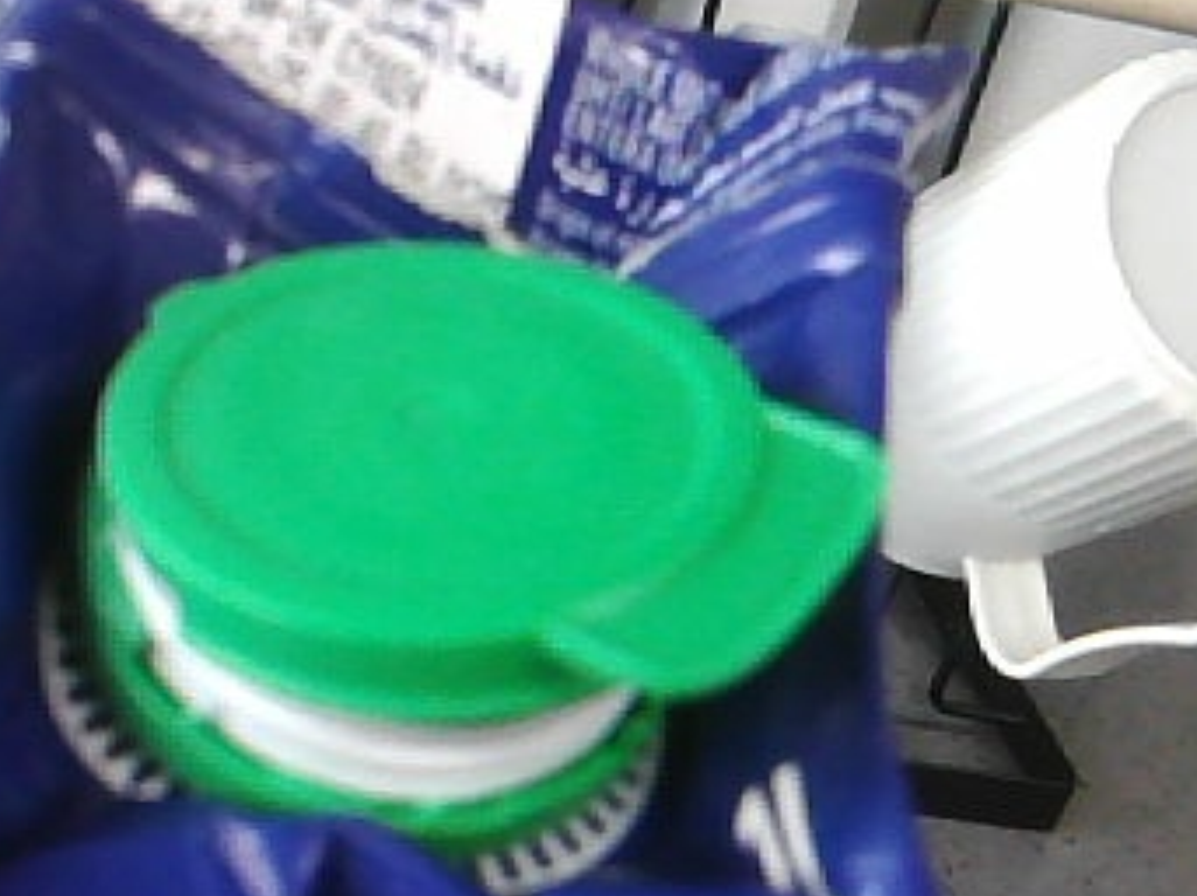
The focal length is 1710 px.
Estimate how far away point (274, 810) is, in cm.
6.7
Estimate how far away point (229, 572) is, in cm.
6.4
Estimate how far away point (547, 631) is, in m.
0.064
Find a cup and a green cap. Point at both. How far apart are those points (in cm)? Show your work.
Cup: at (1167, 295), depth ≈ 29.0 cm
Green cap: at (428, 477), depth ≈ 6.9 cm
Offset in the image plane ≈ 13.1 cm
Depth offset = 29.0 − 6.9 = 22.1 cm
Straight-line distance = √(offset in the image plane² + depth offset²) = √(13.1² + 22.1²) = 25.7 cm
